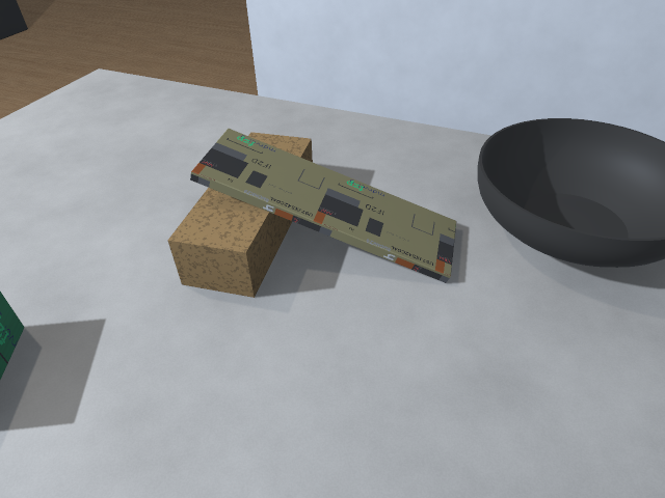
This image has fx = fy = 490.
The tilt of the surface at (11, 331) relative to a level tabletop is 90 deg.
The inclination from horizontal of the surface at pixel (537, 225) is 88 deg.
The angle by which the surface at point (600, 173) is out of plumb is 52 deg.
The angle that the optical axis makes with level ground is 41 deg.
